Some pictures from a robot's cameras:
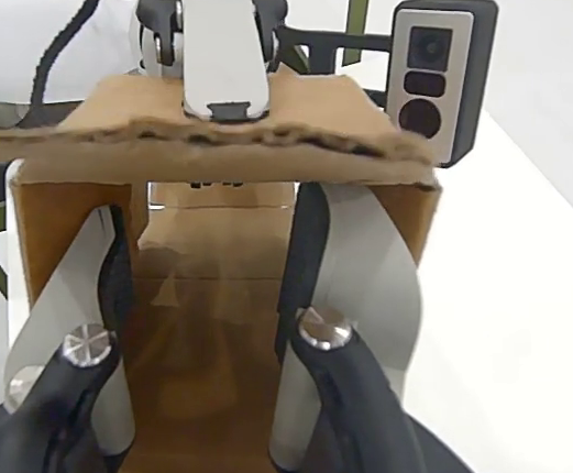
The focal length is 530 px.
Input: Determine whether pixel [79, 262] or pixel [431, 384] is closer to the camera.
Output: pixel [79, 262]
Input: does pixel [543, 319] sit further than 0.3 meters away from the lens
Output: yep
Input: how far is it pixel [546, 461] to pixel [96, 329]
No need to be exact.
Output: 0.45 meters
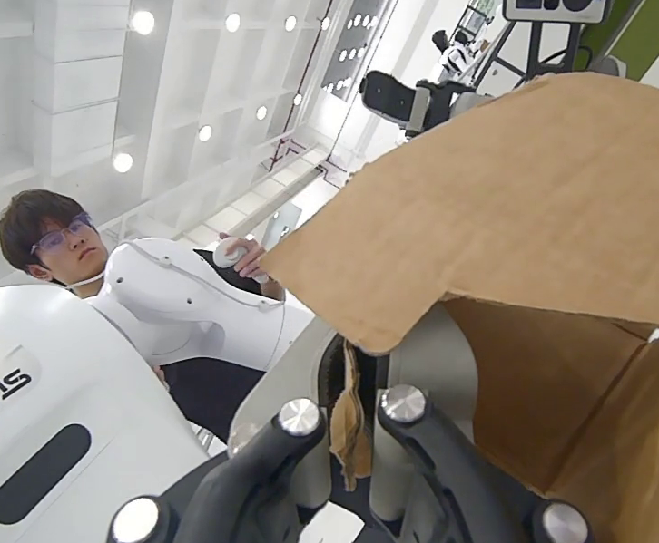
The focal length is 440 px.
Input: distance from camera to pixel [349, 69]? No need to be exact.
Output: 6.72 meters
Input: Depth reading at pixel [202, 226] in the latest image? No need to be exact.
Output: 6.29 meters
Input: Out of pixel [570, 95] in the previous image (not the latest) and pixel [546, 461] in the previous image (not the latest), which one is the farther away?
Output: pixel [570, 95] in the previous image (not the latest)
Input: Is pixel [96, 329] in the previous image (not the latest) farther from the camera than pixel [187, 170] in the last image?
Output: nope
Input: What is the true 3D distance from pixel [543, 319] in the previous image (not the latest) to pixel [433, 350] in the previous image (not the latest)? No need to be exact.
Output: 0.11 meters
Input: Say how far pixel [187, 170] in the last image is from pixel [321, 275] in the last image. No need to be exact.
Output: 6.10 meters
